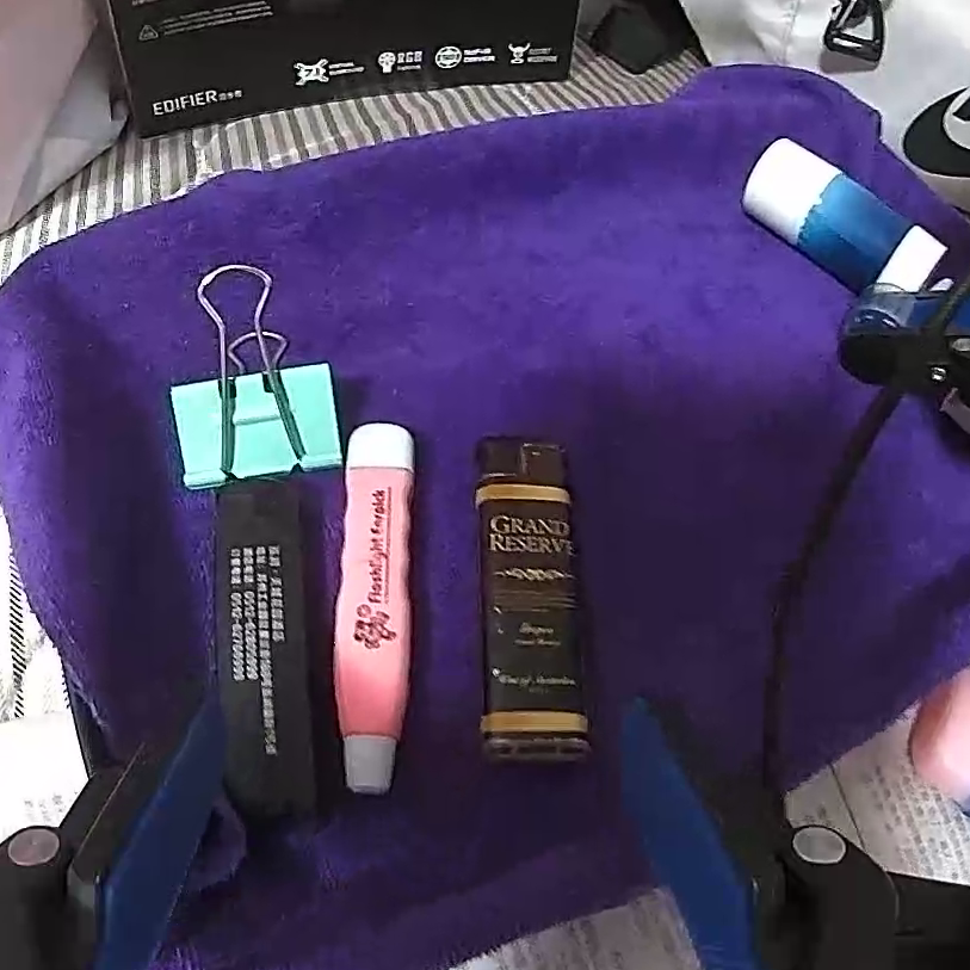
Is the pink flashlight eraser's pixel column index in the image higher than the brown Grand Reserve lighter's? no
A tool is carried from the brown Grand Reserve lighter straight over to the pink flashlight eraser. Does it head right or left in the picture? left
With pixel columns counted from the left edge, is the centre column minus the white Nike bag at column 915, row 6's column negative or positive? negative
